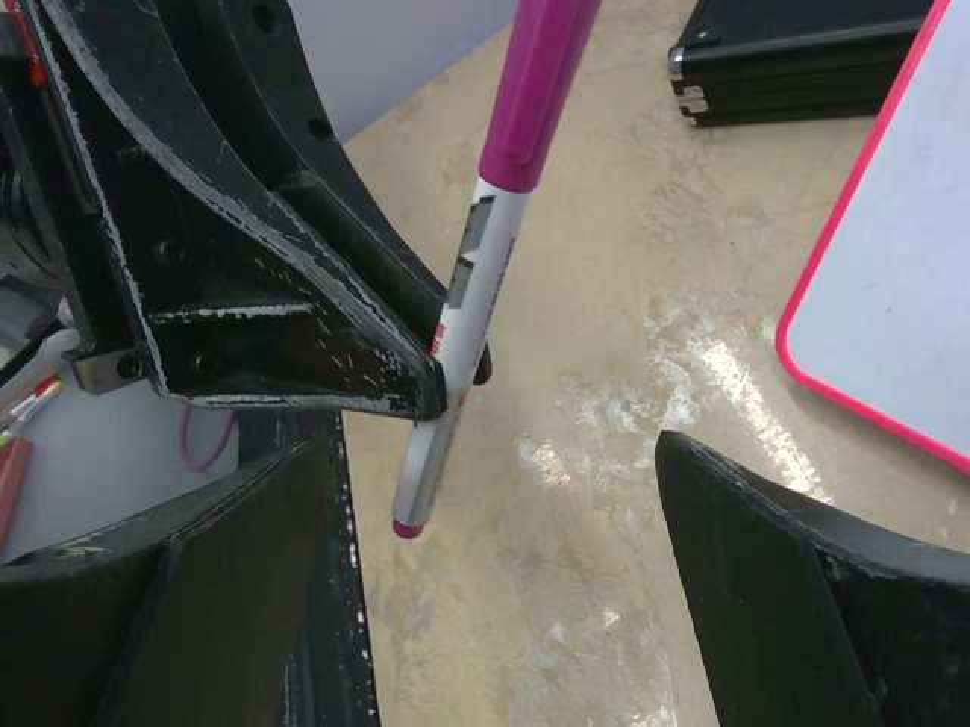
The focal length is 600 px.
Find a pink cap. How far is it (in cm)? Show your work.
Pixel: (550, 29)
Edge pixels: (502, 78), (564, 99)
Size in the image = √((564 - 502)² + (99 - 78)²) = 65 px
Actual size ≈ 1.0 cm
Depth = focal length × actual size / size in the image = 600 × 1.0 / 65 = 9.2 cm
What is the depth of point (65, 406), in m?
0.762
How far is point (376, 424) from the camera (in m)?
0.479
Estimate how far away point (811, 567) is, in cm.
7.4
